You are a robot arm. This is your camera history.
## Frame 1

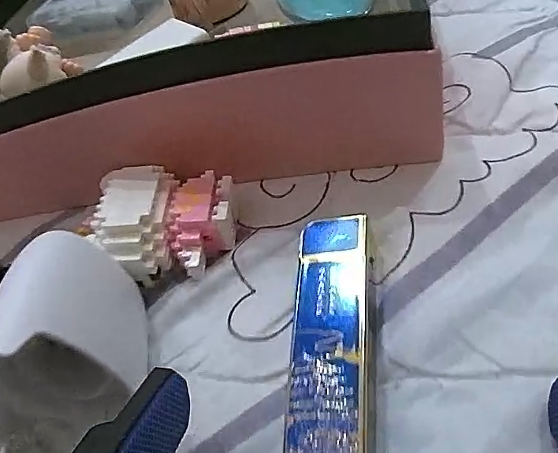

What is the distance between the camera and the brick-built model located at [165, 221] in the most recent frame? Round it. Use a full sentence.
Relative to the camera, the brick-built model located at [165, 221] in the most recent frame sits at a depth of 16 cm.

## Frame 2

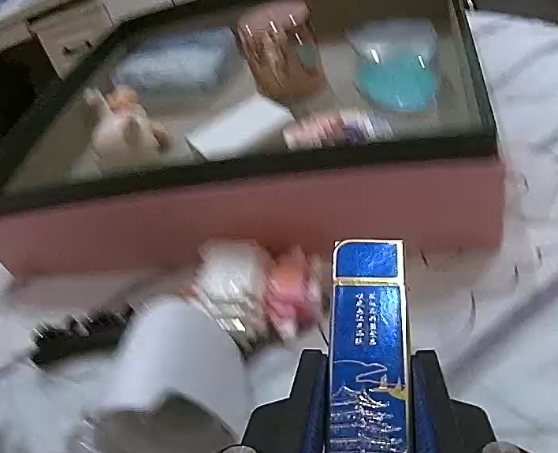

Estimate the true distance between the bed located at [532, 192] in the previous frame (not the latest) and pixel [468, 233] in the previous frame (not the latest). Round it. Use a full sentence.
The estimated distance from pixel [468, 233] in the previous frame (not the latest) to the bed located at [532, 192] in the previous frame (not the latest) is 3 cm.

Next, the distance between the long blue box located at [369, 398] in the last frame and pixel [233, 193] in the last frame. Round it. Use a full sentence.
A straight line from the long blue box located at [369, 398] in the last frame to pixel [233, 193] in the last frame would be 11 cm long.

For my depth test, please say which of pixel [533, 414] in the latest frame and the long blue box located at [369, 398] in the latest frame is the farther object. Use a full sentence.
Between the long blue box located at [369, 398] in the latest frame and pixel [533, 414] in the latest frame, the one that lies farther from the camera is pixel [533, 414] in the latest frame.

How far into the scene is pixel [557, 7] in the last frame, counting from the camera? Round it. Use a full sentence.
From the look of it, pixel [557, 7] in the last frame is 96 cm from the camera.

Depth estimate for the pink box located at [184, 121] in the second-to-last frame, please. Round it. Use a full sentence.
Along the camera's viewing axis, the pink box located at [184, 121] in the second-to-last frame is 16 cm out.

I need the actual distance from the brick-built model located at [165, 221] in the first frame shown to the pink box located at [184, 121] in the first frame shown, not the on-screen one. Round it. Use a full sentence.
The straight-line distance between the brick-built model located at [165, 221] in the first frame shown and the pink box located at [184, 121] in the first frame shown is 3 cm.

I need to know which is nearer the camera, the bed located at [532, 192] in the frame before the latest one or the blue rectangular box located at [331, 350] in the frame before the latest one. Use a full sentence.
For the bed located at [532, 192] in the frame before the latest one versus the blue rectangular box located at [331, 350] in the frame before the latest one, closer to the camera is the blue rectangular box.

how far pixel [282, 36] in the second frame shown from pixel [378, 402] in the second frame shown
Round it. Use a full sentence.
Taking depth into account, pixel [282, 36] in the second frame shown and pixel [378, 402] in the second frame shown are 23 cm apart.

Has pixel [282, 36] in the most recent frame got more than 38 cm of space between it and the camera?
No

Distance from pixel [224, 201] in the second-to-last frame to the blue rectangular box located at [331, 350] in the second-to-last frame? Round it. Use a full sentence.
As the crow flies, the blue rectangular box located at [331, 350] in the second-to-last frame to pixel [224, 201] in the second-to-last frame is 6 cm.

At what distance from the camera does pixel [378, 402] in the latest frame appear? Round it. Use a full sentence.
The depth of pixel [378, 402] in the latest frame is 10 cm.

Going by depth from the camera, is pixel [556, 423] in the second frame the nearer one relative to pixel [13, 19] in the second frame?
Yes

